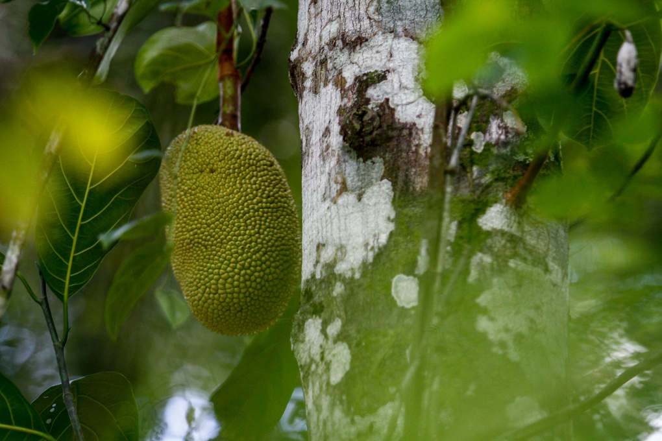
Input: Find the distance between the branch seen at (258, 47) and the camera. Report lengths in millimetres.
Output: 1684 millimetres.
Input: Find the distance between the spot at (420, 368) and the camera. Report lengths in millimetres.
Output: 902 millimetres.
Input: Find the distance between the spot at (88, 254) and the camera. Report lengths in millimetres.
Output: 1347 millimetres.
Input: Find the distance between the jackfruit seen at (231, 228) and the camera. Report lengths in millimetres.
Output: 1446 millimetres.
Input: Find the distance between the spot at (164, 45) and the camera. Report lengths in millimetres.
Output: 1702 millimetres.
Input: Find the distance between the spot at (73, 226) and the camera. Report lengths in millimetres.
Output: 1333 millimetres.
